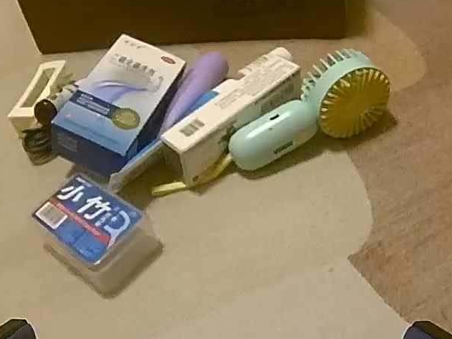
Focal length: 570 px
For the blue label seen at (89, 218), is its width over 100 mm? nope
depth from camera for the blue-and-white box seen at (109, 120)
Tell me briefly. Around 425 mm.
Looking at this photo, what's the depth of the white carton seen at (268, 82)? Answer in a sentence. Its depth is about 429 mm.
